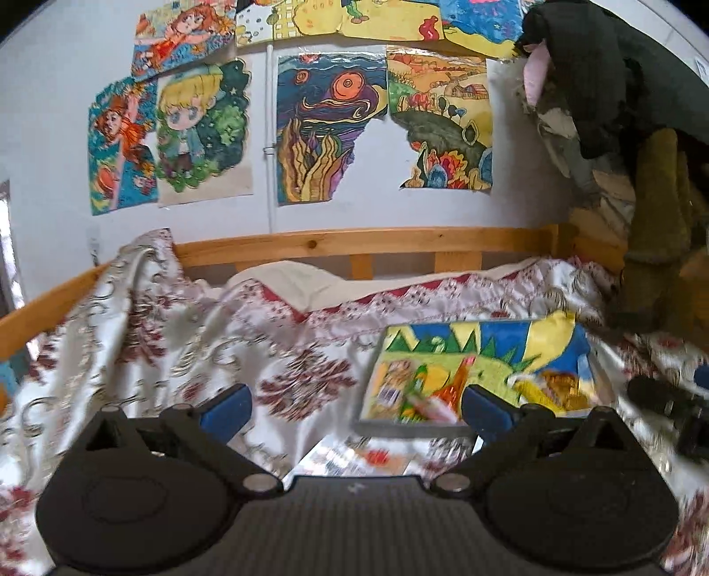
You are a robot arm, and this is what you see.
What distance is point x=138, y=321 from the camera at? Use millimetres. 481 millimetres
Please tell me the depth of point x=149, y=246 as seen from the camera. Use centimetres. 53.9 centimetres
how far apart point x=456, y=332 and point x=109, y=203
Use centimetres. 92.5 centimetres
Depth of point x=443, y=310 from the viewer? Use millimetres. 641 millimetres
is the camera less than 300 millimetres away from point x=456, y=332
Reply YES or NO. NO
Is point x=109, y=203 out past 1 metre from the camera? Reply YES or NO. NO
